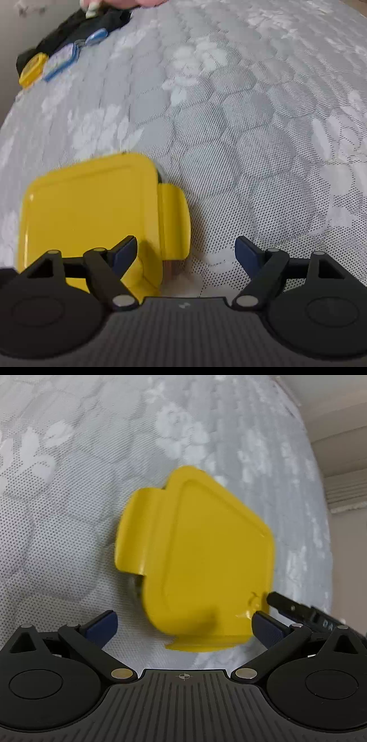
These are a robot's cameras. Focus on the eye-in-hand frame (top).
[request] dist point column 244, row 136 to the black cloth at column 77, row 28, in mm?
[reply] ~823 mm
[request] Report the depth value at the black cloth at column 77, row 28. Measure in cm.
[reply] ~58.5 cm
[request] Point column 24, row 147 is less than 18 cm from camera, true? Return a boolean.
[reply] false
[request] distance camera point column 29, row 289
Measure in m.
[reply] ~0.049 m
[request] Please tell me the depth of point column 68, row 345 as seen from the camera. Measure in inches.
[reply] ~1.3 in
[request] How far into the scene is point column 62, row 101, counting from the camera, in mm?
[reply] ~438 mm
